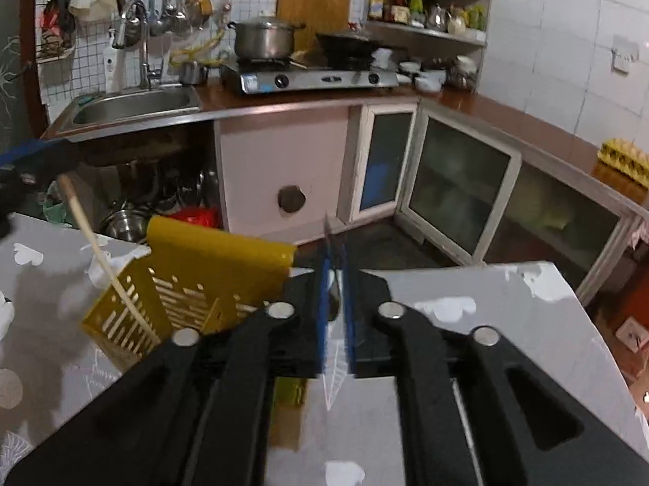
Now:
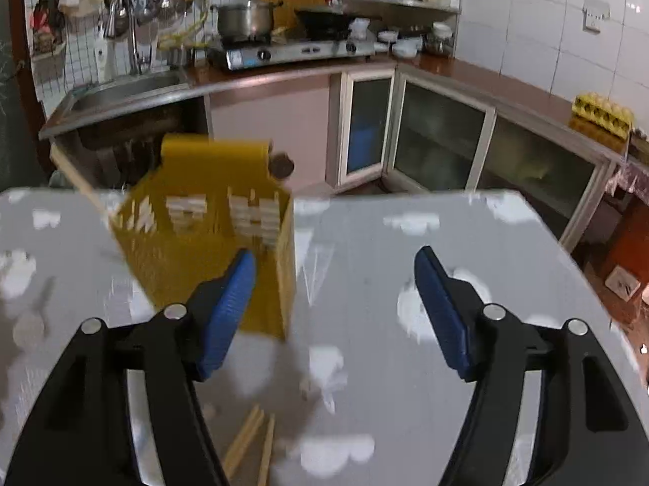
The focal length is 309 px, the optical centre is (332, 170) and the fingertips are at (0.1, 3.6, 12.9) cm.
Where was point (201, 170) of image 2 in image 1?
[202, 270]
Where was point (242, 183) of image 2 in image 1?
[256, 293]
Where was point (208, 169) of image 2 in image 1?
[211, 271]
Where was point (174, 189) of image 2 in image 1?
[167, 281]
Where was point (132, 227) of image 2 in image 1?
[111, 325]
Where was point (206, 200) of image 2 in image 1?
[206, 295]
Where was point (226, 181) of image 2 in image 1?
[234, 287]
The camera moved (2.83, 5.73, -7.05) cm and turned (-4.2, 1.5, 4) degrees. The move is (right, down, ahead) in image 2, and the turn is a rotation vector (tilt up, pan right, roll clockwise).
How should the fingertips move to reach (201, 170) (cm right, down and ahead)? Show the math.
Match in image 1: (202, 270)
Lens distortion: too large to triangulate
Estimated depth ≈ 26.2 cm
Right of the camera ≈ -11.9 cm
Down from the camera ≈ 0.0 cm
Offset = (right, down, depth) − fingertips = (-11.9, 0.0, 26.2) − (0.1, 3.6, 12.9) = (-12.0, -3.6, 13.3) cm
Between the fingers? no
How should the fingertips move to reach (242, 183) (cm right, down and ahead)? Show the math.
Match in image 1: (256, 293)
Lens distortion: too large to triangulate
Estimated depth ≈ 26.6 cm
Right of the camera ≈ -8.0 cm
Down from the camera ≈ 1.1 cm
Offset = (right, down, depth) − fingertips = (-8.0, 1.1, 26.6) − (0.1, 3.6, 12.9) = (-8.1, -2.5, 13.7) cm
Between the fingers? no
